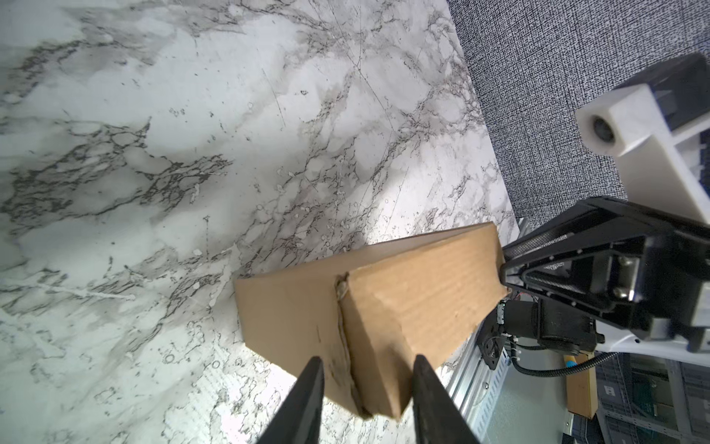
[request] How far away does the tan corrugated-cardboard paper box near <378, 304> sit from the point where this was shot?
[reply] 85 mm
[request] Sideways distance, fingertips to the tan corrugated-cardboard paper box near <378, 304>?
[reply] 5 mm right
